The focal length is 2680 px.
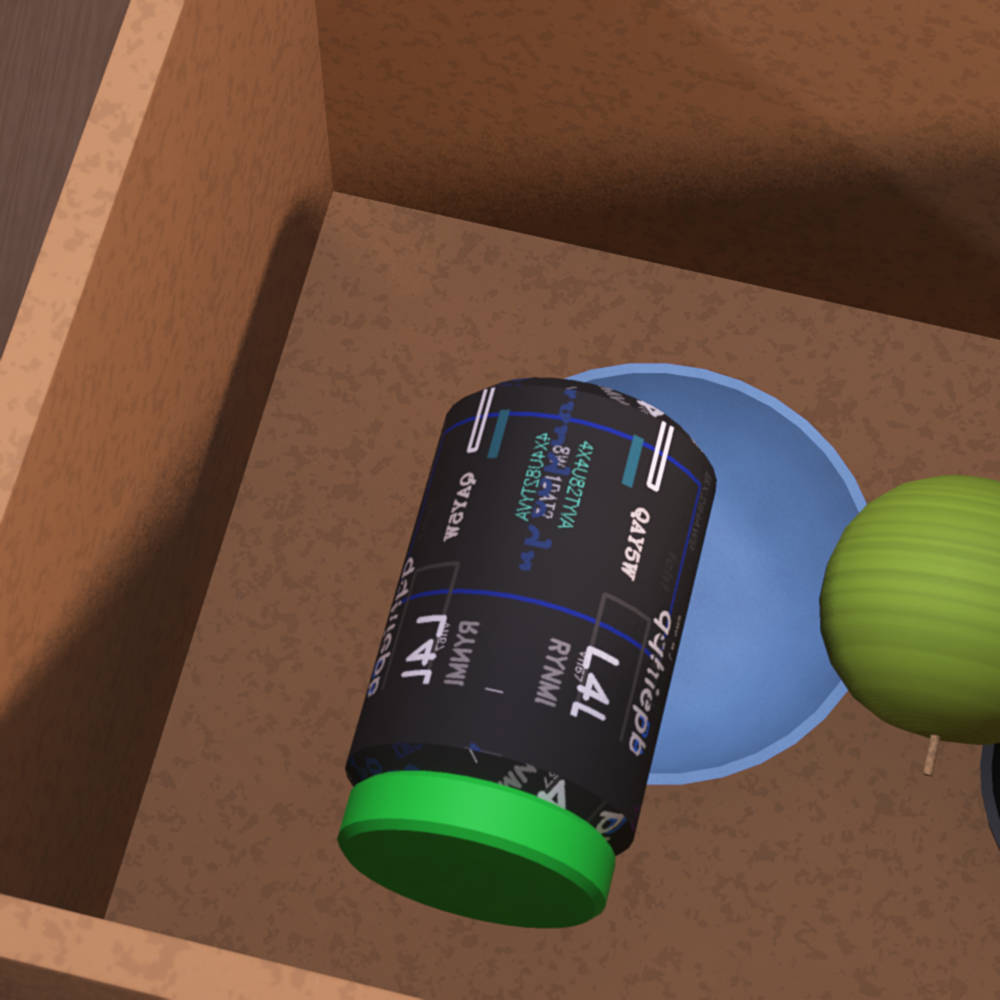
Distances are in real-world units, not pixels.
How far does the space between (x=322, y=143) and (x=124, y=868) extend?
0.701 ft

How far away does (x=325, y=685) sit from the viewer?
29.27 inches

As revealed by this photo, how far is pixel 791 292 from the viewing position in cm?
79.3

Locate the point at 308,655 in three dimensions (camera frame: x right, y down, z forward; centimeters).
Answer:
(-5.3, 4.3, 74.7)

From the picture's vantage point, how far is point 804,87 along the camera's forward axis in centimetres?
69.4

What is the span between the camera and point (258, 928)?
71.6cm

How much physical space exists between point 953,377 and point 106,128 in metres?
0.31

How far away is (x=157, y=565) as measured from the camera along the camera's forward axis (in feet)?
2.23

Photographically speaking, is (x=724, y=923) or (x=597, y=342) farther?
(x=597, y=342)

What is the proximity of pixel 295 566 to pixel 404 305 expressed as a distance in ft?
0.29

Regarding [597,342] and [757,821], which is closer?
[757,821]

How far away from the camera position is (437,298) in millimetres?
792

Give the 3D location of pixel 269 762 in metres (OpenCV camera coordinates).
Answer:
(-0.063, 0.072, 0.734)

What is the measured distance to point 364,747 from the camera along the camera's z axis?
2.112 feet

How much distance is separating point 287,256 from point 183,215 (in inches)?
5.44

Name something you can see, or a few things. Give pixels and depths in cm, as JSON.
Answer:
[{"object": "jar", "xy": [528, 654], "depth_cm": 63.6}]

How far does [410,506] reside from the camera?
76.5 centimetres
